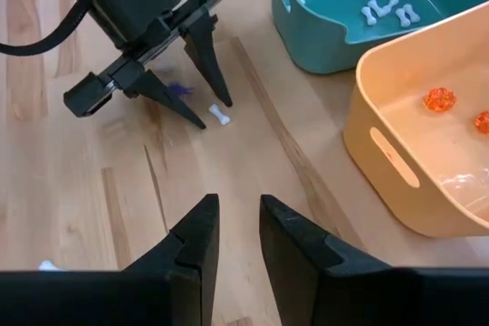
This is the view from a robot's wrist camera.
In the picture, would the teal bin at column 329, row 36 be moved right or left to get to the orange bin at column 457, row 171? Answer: right
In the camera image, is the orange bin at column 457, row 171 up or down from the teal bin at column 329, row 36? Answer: down
